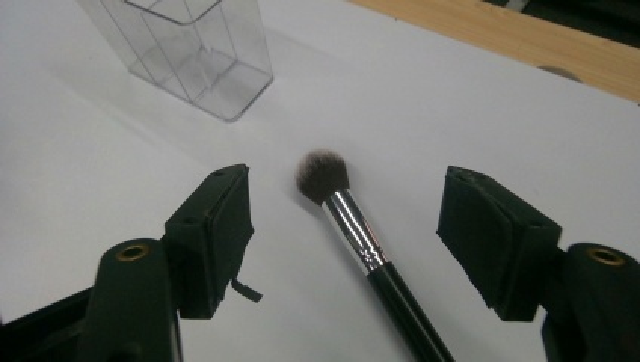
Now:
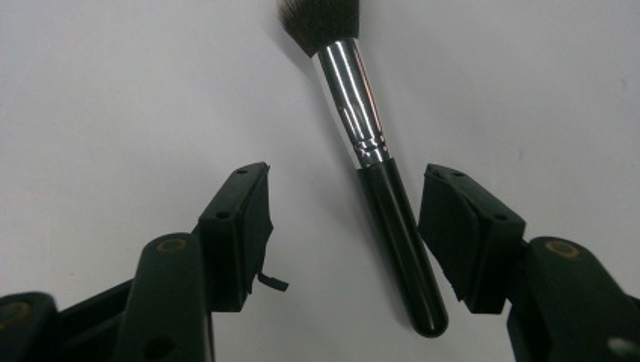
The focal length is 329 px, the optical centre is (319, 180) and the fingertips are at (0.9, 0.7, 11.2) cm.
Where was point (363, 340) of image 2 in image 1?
out of view
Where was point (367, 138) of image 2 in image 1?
[367, 248]
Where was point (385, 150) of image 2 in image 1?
[383, 256]
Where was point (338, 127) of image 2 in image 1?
[347, 247]
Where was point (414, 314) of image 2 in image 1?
out of view
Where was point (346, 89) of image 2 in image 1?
[347, 219]
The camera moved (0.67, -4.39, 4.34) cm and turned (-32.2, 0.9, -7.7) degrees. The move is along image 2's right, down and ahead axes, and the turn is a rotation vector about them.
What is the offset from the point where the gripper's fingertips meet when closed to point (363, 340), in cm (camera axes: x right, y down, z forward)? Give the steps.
Match in image 1: out of view, so can't triangulate
Depth by eye ≈ 15.3 cm
Right of the camera = (x - centre x) * depth / focal length = (363 - 319) * 15.3 / 329 = 2.0 cm
Down from the camera = (y - centre y) * depth / focal length = (340 - 180) * 15.3 / 329 = 7.4 cm
Offset = (right, down, depth) - fingertips = (2.0, 7.4, 15.3) - (0.9, 0.7, 11.2) = (1.1, 6.7, 4.1) cm
Is that point where the fingertips would close? no
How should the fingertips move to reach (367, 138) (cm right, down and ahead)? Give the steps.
Match in image 1: (367, 248)
Lens distortion: small
Corrected for the turn = (367, 248) rotated by (32.2, -0.9, 7.7) degrees = (367, 63)
Disparity in y = 63 - 138 = -75 px
Pixels from centre = 63 - 180 = -117 px
Depth = (focal length * move down - pixels from centre * move ahead) / disparity = (329 * (-4.39) - (-117) * 4.34) / (-75) = (-1444.31 - (-507.78)) / (-75) = -936.53 / (-75) = 12.5 cm
Right of the camera = (x - centre x) * depth / focal length = (367 - 319) * 12.5 / 329 = 1.8 cm
Down from the camera = (y - centre y) * depth / focal length = (138 - 180) * 12.5 / 329 = -1.6 cm
Offset = (right, down, depth) - fingertips = (1.8, -1.6, 12.5) - (0.9, 0.7, 11.2) = (0.9, -2.3, 1.3) cm
Is that point where the fingertips would close? no
